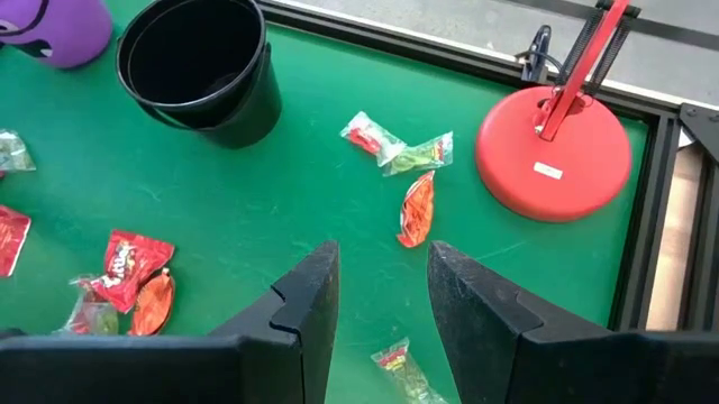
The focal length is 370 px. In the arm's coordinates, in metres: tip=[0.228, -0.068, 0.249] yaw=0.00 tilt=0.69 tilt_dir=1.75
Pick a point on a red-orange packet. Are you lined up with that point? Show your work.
Red-orange packet: pixel (418, 207)
Where the gripper would land, going straight down: (408, 303)
Error right in the image ≈ 0.014 m
Error up in the image ≈ 0.092 m
Image right, in the arm's axes = (cos(yaw), sin(yaw)) = (cos(0.00), sin(0.00)) = (1.000, 0.000)
Image up, in the arm's axes = (-sin(yaw), cos(yaw)) = (0.000, 1.000)
Move = error right · image right + error up · image up = 0.014 · (1.000, 0.000) + 0.092 · (0.000, 1.000) = (0.014, 0.092) m
New position = tip + move = (0.228, -0.068) + (0.014, 0.092) = (0.242, 0.024) m
Length of the move = √(0.014² + 0.092²) = 0.093 m
Lined up (within 0.02 m)? 0.093 ≥ 0.02, so no
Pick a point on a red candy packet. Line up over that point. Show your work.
Red candy packet: pixel (138, 254)
Where the gripper would land, going straight down: (408, 303)
Error right in the image ≈ -0.282 m
Error up in the image ≈ 0.051 m
Image right, in the arm's axes = (cos(yaw), sin(yaw)) = (cos(0.00), sin(0.00)) = (1.000, 0.000)
Image up, in the arm's axes = (-sin(yaw), cos(yaw)) = (0.000, 1.000)
Move = error right · image right + error up · image up = -0.282 · (1.000, 0.000) + 0.051 · (0.000, 1.000) = (-0.282, 0.051) m
New position = tip + move = (0.228, -0.068) + (-0.282, 0.051) = (-0.054, -0.017) m
Length of the move = √((-0.282)² + 0.051²) = 0.287 m
Already lined up (within 0.02 m)? 0.287 ≥ 0.02, so no
